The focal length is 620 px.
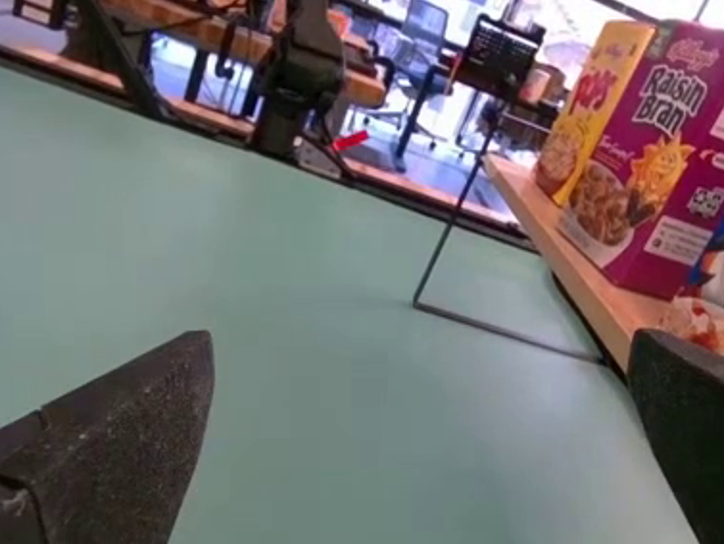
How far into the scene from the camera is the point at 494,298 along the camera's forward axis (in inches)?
25.85

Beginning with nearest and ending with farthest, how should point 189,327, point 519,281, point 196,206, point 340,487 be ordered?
point 340,487 → point 189,327 → point 196,206 → point 519,281

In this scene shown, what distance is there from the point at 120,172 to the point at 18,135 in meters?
0.087

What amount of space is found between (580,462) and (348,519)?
0.656 ft

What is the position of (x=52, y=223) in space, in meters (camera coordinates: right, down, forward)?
(-0.220, -0.035, 0.466)

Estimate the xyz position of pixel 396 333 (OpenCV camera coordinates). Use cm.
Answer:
(2.8, 4.8, 50.8)

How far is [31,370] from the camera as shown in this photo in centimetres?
32.6

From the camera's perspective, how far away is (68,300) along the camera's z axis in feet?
1.281

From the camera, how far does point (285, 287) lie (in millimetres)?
509

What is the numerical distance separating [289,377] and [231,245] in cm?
18.0

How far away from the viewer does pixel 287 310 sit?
0.478m

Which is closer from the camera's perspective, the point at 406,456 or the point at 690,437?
the point at 690,437

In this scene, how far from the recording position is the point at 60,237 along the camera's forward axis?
1.484ft

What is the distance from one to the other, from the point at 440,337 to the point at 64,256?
0.288 metres

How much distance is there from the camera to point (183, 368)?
0.324 ft

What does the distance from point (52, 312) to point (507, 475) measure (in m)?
0.286

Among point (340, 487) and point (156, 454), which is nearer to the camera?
point (156, 454)

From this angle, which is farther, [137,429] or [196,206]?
[196,206]

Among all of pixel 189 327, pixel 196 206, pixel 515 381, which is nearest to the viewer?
pixel 189 327

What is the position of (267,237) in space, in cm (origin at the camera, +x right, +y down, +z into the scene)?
(-8.5, -3.2, 58.6)

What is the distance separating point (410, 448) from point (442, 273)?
1.019 ft

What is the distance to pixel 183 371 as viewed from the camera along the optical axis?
9.9 centimetres

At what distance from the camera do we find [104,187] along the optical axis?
0.553 m
